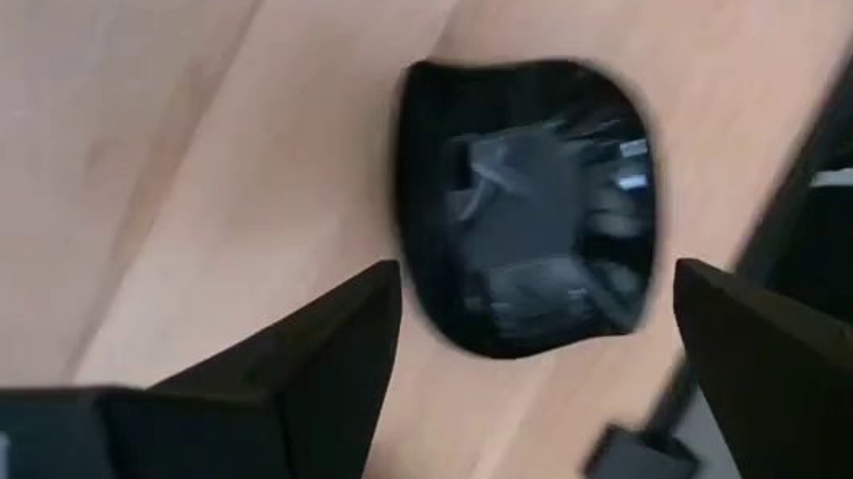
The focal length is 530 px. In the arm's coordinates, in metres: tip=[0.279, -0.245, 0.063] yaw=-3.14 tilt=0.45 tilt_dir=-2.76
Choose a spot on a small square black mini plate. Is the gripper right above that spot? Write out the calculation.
Small square black mini plate: at (523, 199)
Where the gripper would land: (474, 241)
Gap right in the picture ≈ 0.014 m
Gap up in the picture ≈ 0.010 m
Picture right, in the arm's axes = (cos(yaw), sin(yaw)) = (cos(-3.14), sin(-3.14)) = (-1.000, -0.002)
Picture up, in the arm's axes = (-sin(yaw), cos(yaw)) = (0.002, -1.000)
Move = gap right × picture right + gap up × picture up = 0.014 × (-1.000, -0.002) + 0.010 × (0.002, -1.000) = (-0.014, -0.010) m
New position = tip + move = (0.279, -0.245) + (-0.014, -0.010) = (0.265, -0.255) m
Length of the move = √((-0.014)² + (-0.010)²) = 0.017 m
Lined up (within 0.02 m)? 0.017 < 0.02, so yes
